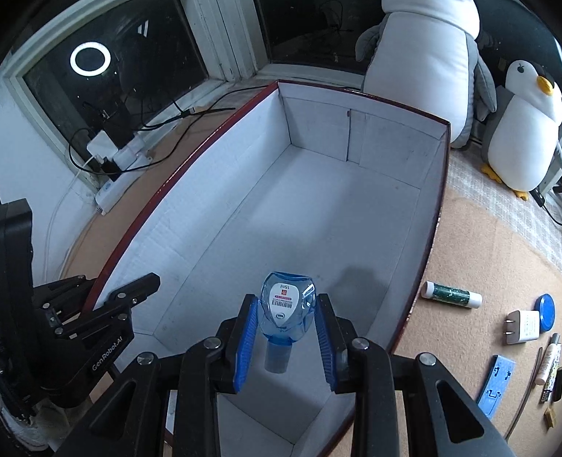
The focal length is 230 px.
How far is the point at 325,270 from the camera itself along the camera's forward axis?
213mm

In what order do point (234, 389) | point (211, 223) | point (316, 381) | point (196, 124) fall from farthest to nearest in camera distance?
point (196, 124) → point (211, 223) → point (316, 381) → point (234, 389)

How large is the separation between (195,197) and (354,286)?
17.1 centimetres

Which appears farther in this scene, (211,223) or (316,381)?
(211,223)

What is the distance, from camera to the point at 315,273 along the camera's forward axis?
213 mm

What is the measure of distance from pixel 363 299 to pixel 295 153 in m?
0.208

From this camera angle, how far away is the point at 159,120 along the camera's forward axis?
416 millimetres

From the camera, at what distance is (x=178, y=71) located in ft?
1.325

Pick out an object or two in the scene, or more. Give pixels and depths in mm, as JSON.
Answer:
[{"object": "white box", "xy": [321, 193], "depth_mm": 258}, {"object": "small blue bottle", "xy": [287, 307], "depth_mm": 111}]

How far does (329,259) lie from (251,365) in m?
0.126

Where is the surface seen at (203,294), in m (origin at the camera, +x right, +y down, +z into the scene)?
(-0.081, 0.068, 0.220)

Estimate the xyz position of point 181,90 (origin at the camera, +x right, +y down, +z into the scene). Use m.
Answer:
(-0.245, -0.344, 0.444)

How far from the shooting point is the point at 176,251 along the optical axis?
204mm

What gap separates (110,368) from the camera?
88 mm

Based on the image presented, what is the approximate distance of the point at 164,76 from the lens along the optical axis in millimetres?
383

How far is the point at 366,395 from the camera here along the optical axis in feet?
0.162

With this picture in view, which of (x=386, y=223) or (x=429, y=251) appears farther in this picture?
(x=386, y=223)

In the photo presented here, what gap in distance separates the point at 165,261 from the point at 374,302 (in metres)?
0.201
